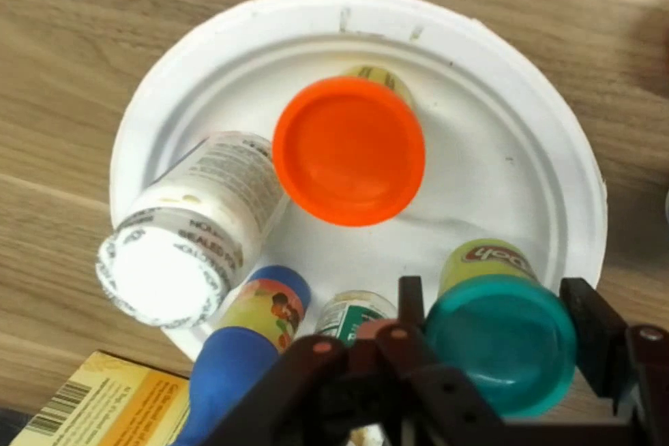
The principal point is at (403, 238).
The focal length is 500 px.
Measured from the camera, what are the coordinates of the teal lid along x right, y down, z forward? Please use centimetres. 3.1, 3.5, 16.0
